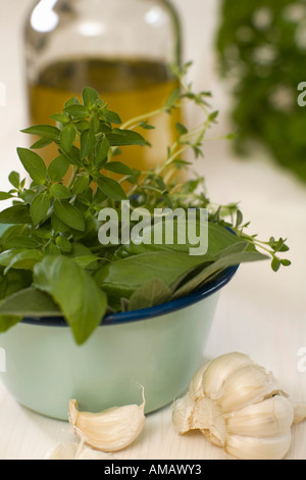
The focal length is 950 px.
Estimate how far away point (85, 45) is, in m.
0.668
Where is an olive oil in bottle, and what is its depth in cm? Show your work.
Location: (119, 96)
Endpoints: (30, 82), (180, 118)
Apparent size = √((180 - 30)² + (118 - 82)²) = 154 px
Actual size ≈ 10.4 cm
Depth = focal length · actual size / apparent size = 950 · 10.4 / 154 = 64.2 cm
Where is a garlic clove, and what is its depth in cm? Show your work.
Location: (108, 426)
Endpoints: (70, 424), (144, 425)
Apparent size = √((144 - 70)² + (425 - 424)²) = 74 px
Actual size ≈ 2.9 cm
Depth = focal length · actual size / apparent size = 950 · 2.9 / 74 = 37.2 cm
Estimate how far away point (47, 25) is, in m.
0.651
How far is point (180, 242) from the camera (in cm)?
37.6
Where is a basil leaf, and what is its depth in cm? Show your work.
Location: (145, 272)
Endpoints: (97, 282), (211, 258)
Apparent size = √((211 - 97)² + (282 - 258)²) = 116 px
Actual size ≈ 4.5 cm
Depth = focal length · actual size / apparent size = 950 · 4.5 / 116 = 36.9 cm
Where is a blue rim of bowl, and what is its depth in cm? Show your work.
Location: (150, 309)
Endpoints: (23, 322), (234, 275)
Apparent size = √((234 - 23)² + (322 - 275)²) = 216 px
Actual size ≈ 8.2 cm
Depth = focal length · actual size / apparent size = 950 · 8.2 / 216 = 36.1 cm
